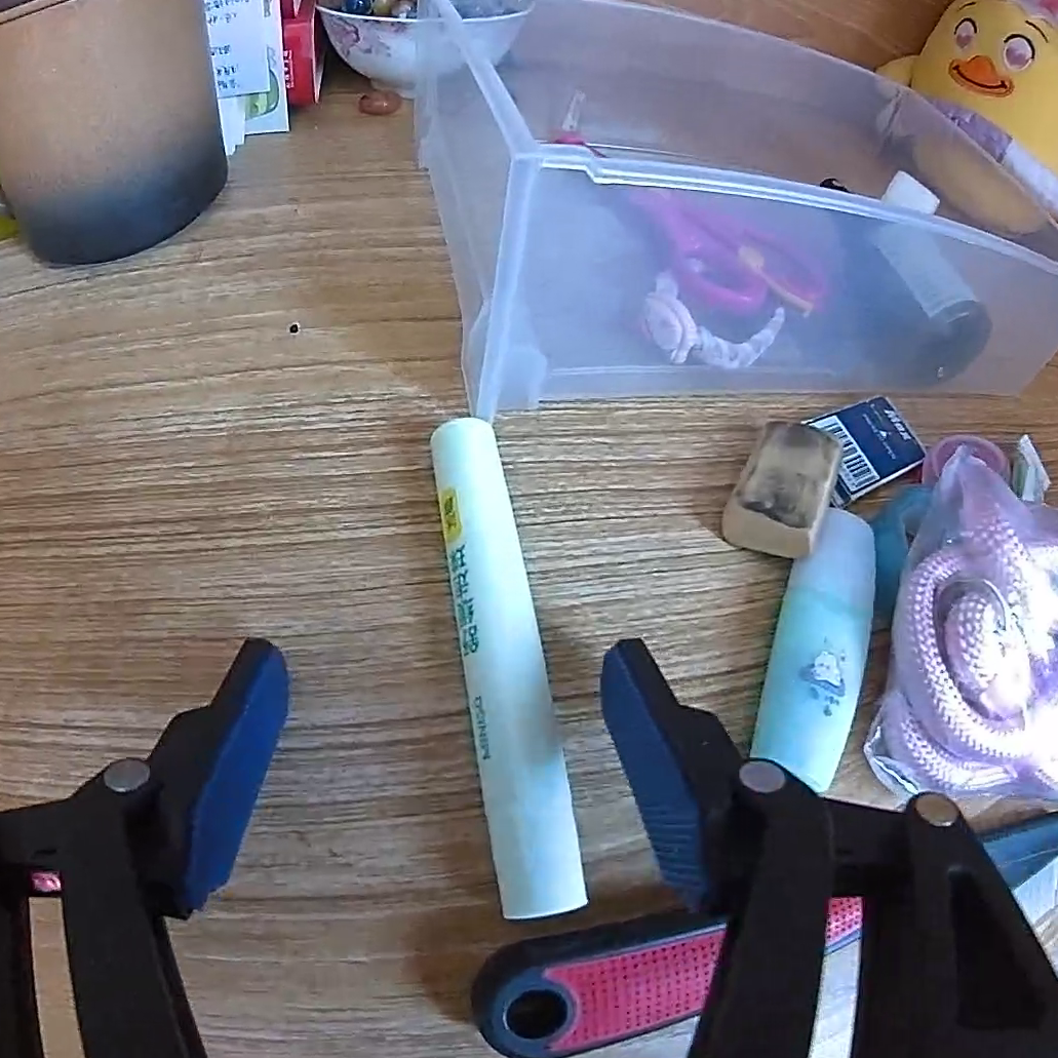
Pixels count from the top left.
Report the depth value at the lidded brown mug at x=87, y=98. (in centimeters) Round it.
14 cm.
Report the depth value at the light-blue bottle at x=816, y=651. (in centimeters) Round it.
12 cm.
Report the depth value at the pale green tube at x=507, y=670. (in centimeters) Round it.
11 cm.
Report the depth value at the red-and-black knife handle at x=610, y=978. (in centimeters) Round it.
8 cm.
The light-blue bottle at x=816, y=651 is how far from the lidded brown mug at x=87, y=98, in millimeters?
244 mm.
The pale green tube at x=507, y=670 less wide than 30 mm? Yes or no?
Yes.
